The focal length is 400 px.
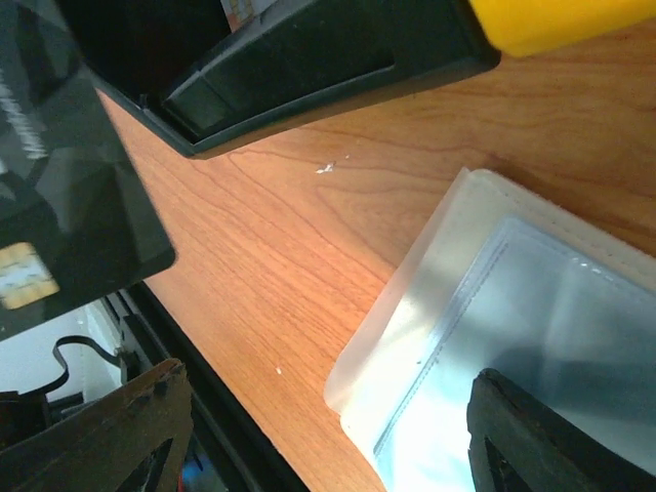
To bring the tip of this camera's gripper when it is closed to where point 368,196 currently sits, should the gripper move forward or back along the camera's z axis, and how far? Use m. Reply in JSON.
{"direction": "forward", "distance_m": 0.034}

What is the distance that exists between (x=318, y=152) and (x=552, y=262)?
87 millimetres

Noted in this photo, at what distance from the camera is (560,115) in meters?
0.086

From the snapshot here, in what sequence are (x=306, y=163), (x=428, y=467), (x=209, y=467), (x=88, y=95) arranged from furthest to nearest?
1. (x=209, y=467)
2. (x=306, y=163)
3. (x=428, y=467)
4. (x=88, y=95)

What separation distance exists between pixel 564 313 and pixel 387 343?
0.055m

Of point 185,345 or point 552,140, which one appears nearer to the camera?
point 552,140

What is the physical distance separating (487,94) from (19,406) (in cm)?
28.2

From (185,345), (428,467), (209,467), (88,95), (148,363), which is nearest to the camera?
(88,95)

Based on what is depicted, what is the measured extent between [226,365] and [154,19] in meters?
0.164

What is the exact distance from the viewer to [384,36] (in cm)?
7.1

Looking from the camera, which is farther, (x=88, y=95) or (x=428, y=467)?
(x=428, y=467)

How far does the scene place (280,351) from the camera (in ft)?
0.579

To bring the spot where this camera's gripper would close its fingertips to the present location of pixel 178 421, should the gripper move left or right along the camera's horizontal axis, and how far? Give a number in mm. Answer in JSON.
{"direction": "left", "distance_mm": 35}

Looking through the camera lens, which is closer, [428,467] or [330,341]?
[428,467]

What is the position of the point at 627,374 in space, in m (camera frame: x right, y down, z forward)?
(0.057, 0.025, 0.076)

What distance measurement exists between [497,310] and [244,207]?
12.6 cm

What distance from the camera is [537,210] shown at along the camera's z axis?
0.087 metres

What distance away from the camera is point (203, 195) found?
8.38 inches

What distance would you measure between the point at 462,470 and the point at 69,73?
12.2 cm

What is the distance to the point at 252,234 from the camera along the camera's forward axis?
0.599 feet

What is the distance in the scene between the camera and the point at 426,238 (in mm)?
115

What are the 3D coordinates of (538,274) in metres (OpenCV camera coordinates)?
(0.044, 0.006, 0.083)

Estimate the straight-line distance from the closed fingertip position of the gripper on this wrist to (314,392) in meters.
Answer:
0.073

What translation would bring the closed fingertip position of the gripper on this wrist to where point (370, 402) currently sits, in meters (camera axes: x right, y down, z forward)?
(0.012, 0.017, 0.031)

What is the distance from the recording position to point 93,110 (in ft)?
0.225

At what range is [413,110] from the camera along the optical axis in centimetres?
11.3

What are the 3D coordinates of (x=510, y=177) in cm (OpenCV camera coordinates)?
(4.4, -1.6, 9.5)
